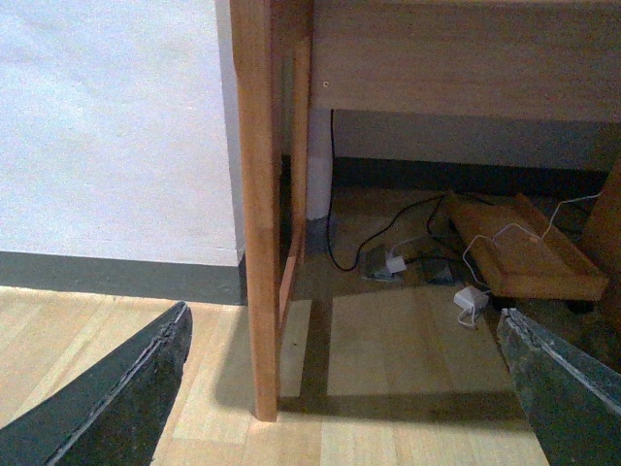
how wide is the white plug adapter, more than 2.9 cm? Yes or no?
Yes
Check which of the white plug adapter and the desk leg is farther from the camera.
The white plug adapter
